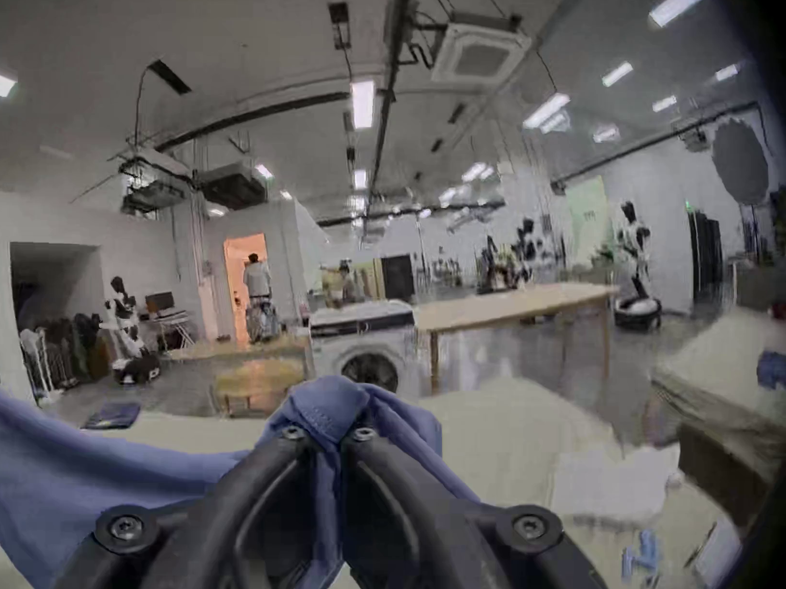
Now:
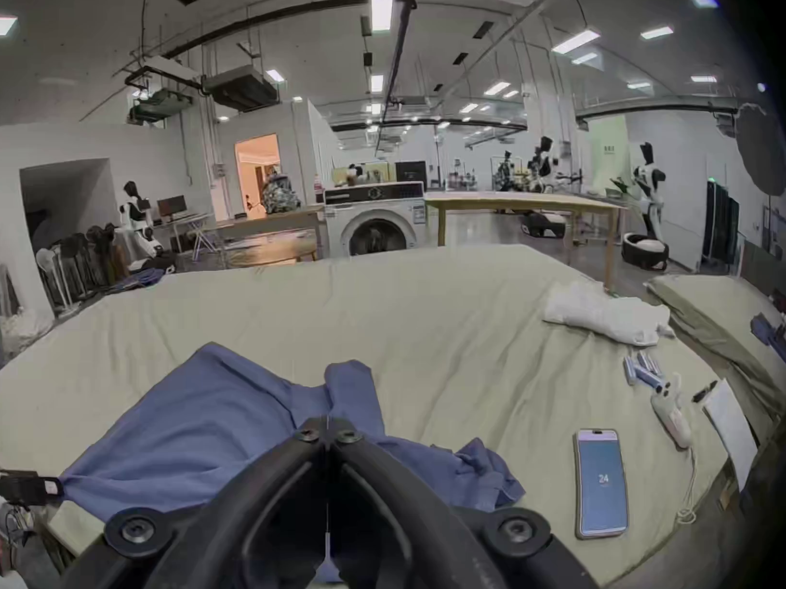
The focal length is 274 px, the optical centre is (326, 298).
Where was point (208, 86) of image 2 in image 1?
[199, 182]
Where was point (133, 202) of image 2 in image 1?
[119, 298]
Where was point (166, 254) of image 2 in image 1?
[152, 354]
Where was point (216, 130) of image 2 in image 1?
[206, 227]
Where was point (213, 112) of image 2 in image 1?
[203, 208]
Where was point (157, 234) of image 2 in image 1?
[143, 331]
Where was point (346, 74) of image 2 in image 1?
[331, 169]
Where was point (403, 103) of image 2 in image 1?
[385, 195]
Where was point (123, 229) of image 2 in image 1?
[108, 325]
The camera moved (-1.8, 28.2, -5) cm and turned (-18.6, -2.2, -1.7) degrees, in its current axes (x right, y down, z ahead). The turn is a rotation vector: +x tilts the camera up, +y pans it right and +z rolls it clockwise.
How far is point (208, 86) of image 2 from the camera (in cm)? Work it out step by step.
Match in image 1: (199, 182)
Lens distortion: too large to triangulate
Depth by eye ≈ 410.2 cm
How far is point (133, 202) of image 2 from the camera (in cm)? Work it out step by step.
Match in image 1: (119, 298)
Lens distortion: too large to triangulate
Depth by eye ≈ 318.1 cm
